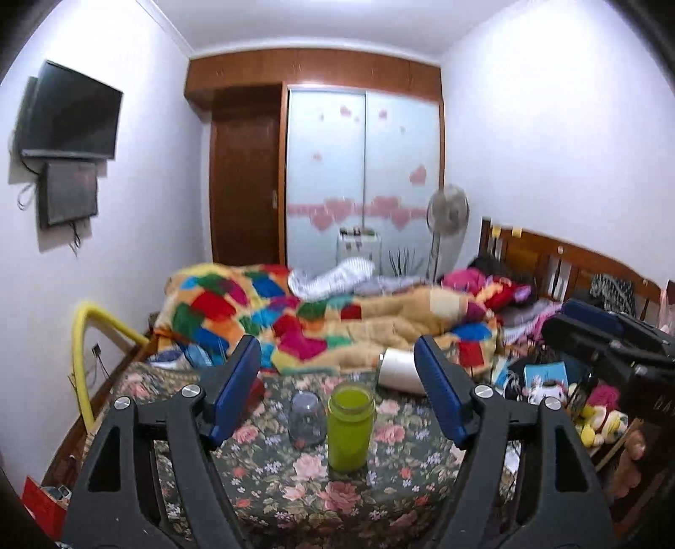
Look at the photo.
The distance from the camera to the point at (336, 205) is 2.28 m.
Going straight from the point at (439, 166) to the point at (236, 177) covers 2.17 m.
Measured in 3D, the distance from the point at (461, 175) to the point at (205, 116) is 2.81 m.
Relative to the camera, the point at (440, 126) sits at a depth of 2.13 m.
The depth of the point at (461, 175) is 1.97 m.
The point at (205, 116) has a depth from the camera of 2.33 m.
